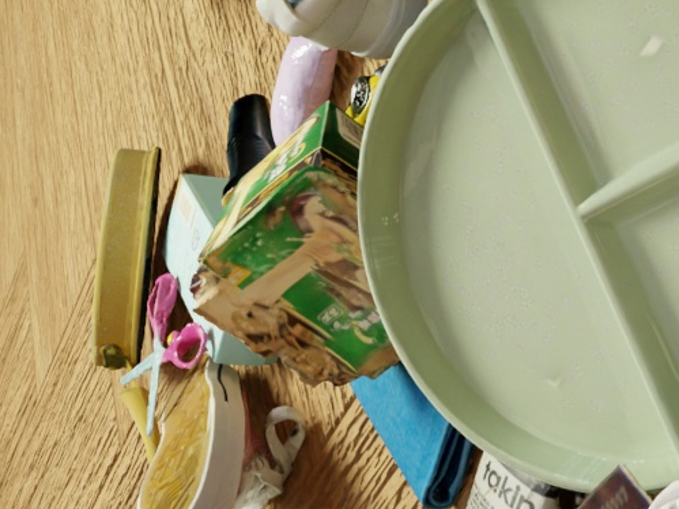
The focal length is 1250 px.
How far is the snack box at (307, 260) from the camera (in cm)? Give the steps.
Edges: (319, 106), (319, 383)
Physical size across the line of sight: about 14.8 cm
Apparent size = 383 - 106 = 277 px
Depth = focal length * physical size / apparent size = 1250 * 14.8 / 277 = 66.8 cm
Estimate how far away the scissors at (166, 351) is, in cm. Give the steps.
Edges: (169, 273), (147, 437)
Physical size across the line of sight: about 12.3 cm
Apparent size = sqrt((169 - 147)^2 + (437 - 273)^2) = 165 px
Depth = focal length * physical size / apparent size = 1250 * 12.3 / 165 = 93.2 cm
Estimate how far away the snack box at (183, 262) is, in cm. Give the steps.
Edges: (183, 173), (232, 365)
Physical size across the line of sight: about 15.0 cm
Apparent size = sqrt((232 - 183)^2 + (365 - 173)^2) = 198 px
Depth = focal length * physical size / apparent size = 1250 * 15.0 / 198 = 94.7 cm
